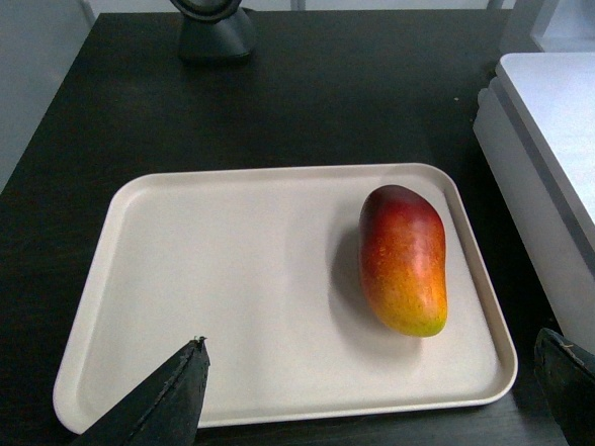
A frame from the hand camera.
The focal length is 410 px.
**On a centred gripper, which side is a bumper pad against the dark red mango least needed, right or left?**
Left.

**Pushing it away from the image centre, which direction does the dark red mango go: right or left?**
Right.

